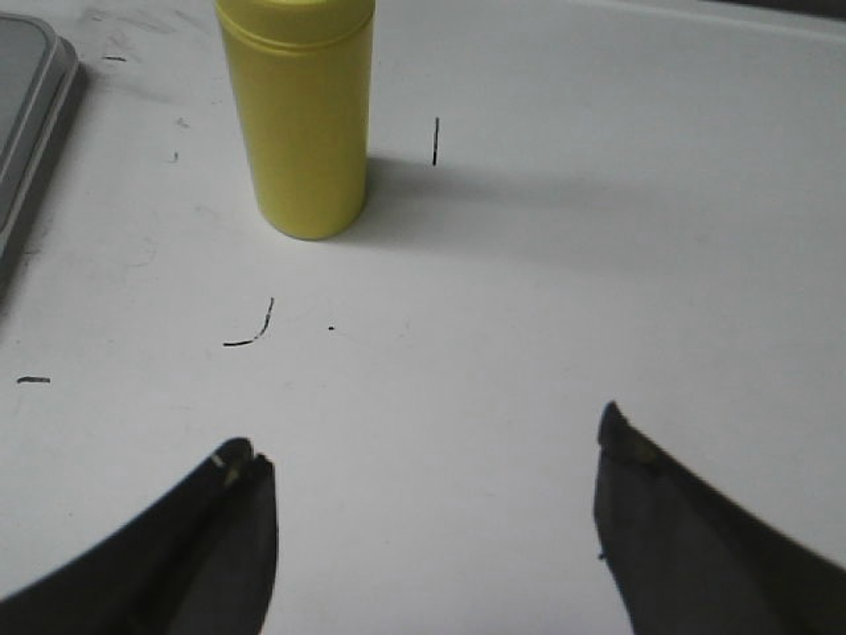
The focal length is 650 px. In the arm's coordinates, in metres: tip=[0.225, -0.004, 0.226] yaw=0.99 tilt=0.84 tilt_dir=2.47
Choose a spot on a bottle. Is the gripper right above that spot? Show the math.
Bottle: pixel (298, 53)
Going straight down, the gripper lands at: (394, 582)
Offset right in the image: about -0.043 m
Offset up in the image: about 0.178 m
Image right, in the arm's axes = (cos(yaw), sin(yaw)) = (cos(0.99), sin(0.99)) = (0.549, 0.836)
Image up, in the arm's axes = (-sin(yaw), cos(yaw)) = (-0.836, 0.549)
Move = offset right * image right + offset up * image up = -0.043 * (0.549, 0.836) + 0.178 * (-0.836, 0.549) = (-0.172, 0.062) m
Goal = tip + move = (0.225, -0.004) + (-0.172, 0.062) = (0.053, 0.058) m
Length of the move = sqrt((-0.172)^2 + 0.062^2) = 0.183 m
Lined up (within 0.02 m)? 0.183 >= 0.02, so no
